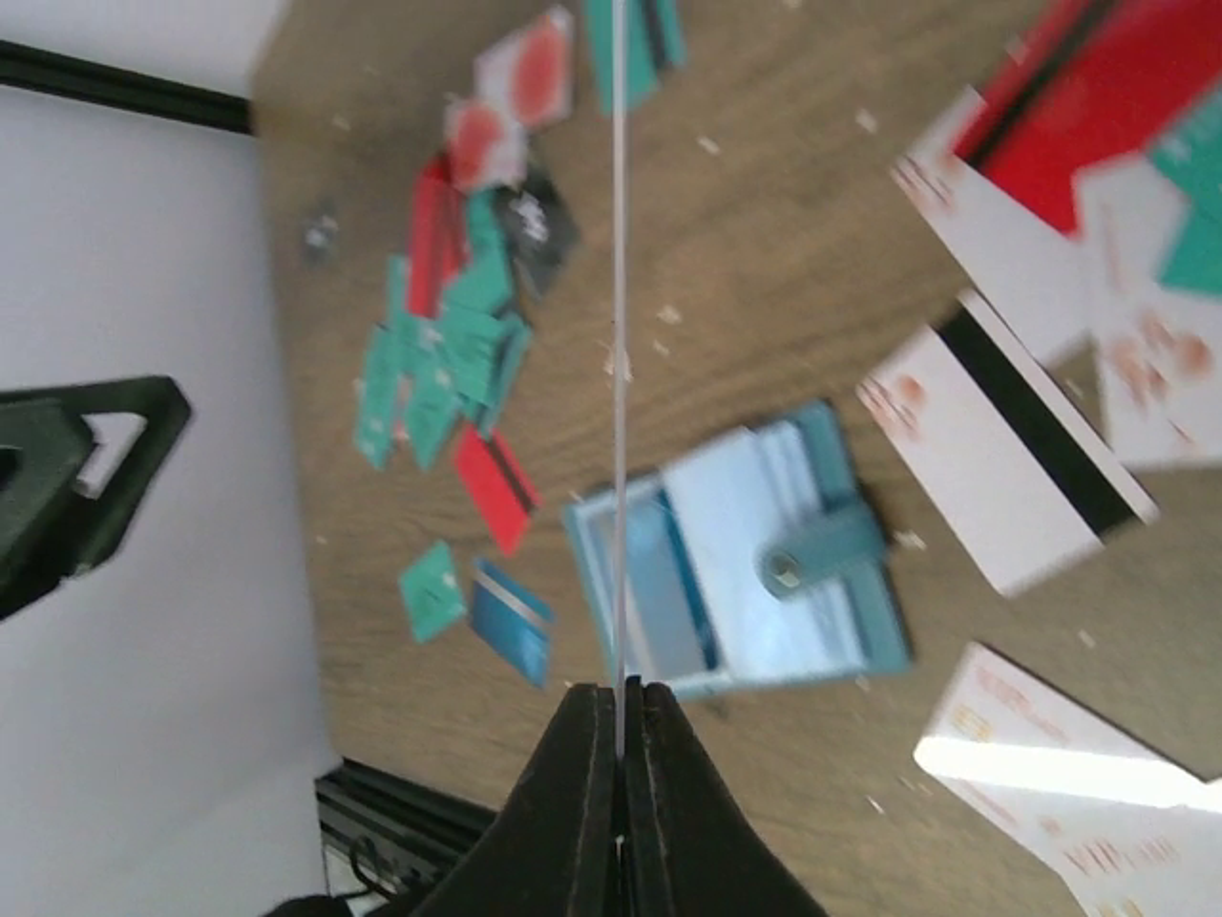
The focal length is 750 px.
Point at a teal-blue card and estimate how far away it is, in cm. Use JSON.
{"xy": [379, 381], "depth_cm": 59.0}
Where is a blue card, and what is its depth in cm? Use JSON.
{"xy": [510, 619], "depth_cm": 46.7}
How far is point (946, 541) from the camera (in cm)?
25.7
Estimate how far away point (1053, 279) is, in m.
0.225
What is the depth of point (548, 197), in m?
0.409
